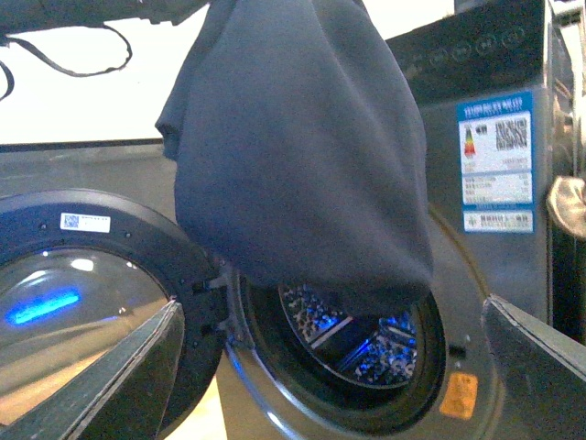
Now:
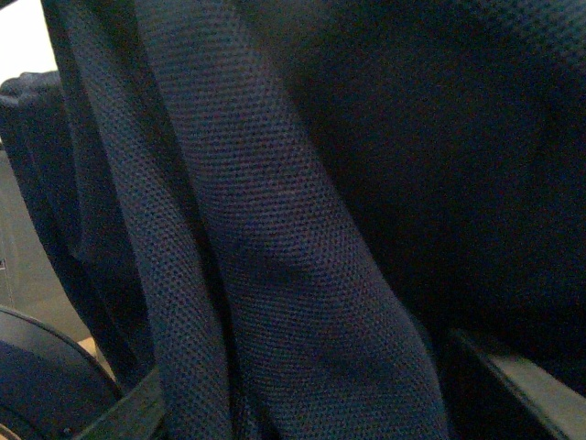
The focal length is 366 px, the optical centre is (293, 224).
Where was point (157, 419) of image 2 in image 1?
on the gripper
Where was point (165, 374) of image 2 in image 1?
on the gripper
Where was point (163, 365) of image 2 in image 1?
on the gripper
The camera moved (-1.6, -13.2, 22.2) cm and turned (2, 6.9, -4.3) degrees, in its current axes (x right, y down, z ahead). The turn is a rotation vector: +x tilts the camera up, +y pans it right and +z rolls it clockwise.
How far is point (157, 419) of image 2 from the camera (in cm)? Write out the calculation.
Match in image 1: it moves with the camera, so can't triangulate
Depth ≈ 6.2 cm
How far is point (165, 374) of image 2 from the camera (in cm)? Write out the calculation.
Match in image 1: it moves with the camera, so can't triangulate
Depth ≈ 6.6 cm
